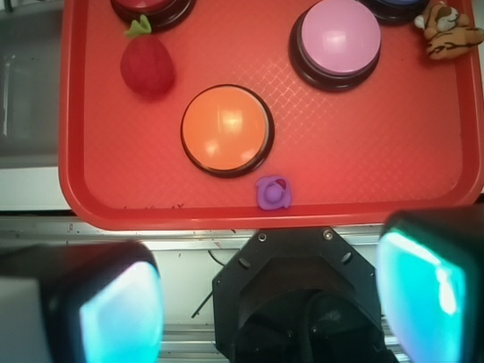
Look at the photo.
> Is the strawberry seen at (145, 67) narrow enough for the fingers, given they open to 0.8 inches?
no
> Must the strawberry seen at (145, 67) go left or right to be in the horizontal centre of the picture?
right
